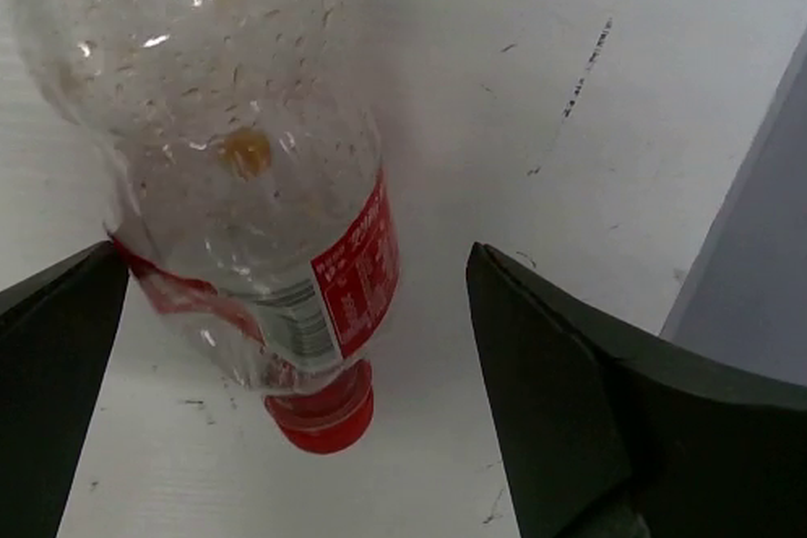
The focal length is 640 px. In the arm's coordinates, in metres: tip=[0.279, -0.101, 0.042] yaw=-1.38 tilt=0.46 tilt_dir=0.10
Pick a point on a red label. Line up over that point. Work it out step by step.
Red label: pixel (359, 270)
Spot straight below the gripper: (295, 257)
Gap right in the image ≈ 0.012 m
Gap up in the image ≈ 0.010 m (as if seen from straight overhead; perspective puts the point's pixel below the landing spot)
Image right, in the arm's axes = (cos(yaw), sin(yaw)) = (cos(-1.38), sin(-1.38)) = (0.190, -0.982)
Image up, in the arm's axes = (-sin(yaw), cos(yaw)) = (0.982, 0.190)
Move = gap right × image right + gap up × image up = 0.012 × (0.190, -0.982) + 0.010 × (0.982, 0.190) = (0.012, -0.010) m
New position = tip + move = (0.279, -0.101) + (0.012, -0.010) = (0.291, -0.111) m
Distance to move = √(0.012² + (-0.010)²) = 0.016 m
Lined up to begin with (within 0.02 m)? 0.016 < 0.02, so yes
